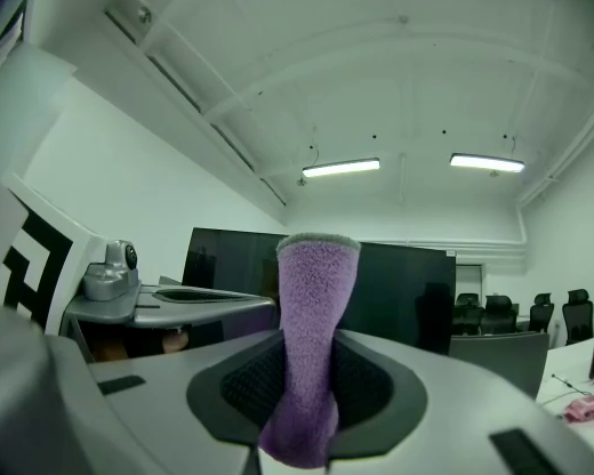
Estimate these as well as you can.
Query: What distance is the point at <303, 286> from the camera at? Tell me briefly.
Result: The camera is separated from the point at <303, 286> by 9.9cm.
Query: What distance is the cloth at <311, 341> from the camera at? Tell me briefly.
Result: The camera is separated from the cloth at <311, 341> by 8.7cm.
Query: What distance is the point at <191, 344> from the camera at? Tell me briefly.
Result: The camera is separated from the point at <191, 344> by 7.7cm.
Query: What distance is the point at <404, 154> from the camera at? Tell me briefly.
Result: The camera is separated from the point at <404, 154> by 245.7cm.
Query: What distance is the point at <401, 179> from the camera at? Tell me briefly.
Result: The camera is separated from the point at <401, 179> by 286.6cm.
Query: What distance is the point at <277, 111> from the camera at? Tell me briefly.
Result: The camera is separated from the point at <277, 111> by 236.1cm.
